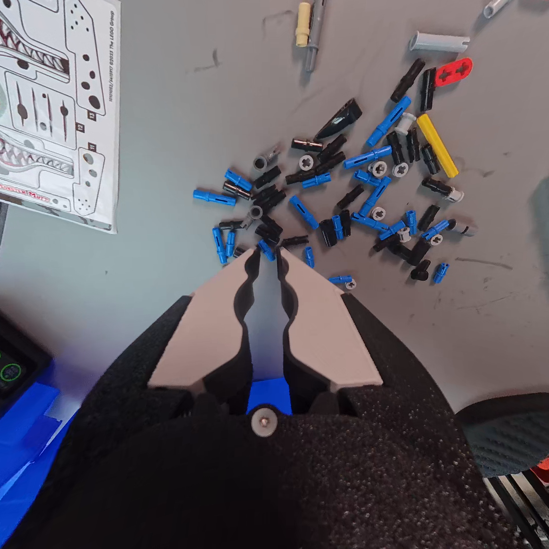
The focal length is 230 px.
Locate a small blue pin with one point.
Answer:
[266, 251]

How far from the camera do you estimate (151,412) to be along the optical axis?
5.7cm

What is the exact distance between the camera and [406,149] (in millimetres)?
123

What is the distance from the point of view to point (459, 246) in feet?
0.510

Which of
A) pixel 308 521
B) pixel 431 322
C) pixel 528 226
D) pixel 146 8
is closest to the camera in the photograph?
pixel 308 521

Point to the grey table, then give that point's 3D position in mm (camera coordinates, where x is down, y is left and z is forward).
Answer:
(178, 267), at (-5, 67, 160)

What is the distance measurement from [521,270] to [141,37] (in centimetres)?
26.4

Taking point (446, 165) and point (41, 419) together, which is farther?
point (41, 419)

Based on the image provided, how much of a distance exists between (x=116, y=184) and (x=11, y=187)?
55mm

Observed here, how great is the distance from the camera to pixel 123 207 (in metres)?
0.137

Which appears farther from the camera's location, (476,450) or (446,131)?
(476,450)

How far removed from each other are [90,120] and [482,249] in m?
0.244

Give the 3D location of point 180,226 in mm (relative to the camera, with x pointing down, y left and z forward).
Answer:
(-30, 59, 145)

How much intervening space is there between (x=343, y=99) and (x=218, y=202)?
8.2 cm

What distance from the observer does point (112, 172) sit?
0.127 m

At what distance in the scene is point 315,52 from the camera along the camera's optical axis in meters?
0.100

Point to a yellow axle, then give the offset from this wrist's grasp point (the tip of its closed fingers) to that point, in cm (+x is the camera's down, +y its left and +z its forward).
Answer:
(436, 145), offset (-5.3, -8.4, -3.3)

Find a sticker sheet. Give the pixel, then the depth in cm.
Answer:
[53,104], 10.9 cm

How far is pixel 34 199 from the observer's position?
0.131 m

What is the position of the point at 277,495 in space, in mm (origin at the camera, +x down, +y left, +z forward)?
(40, -1, 42)

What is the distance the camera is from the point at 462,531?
0.125 ft
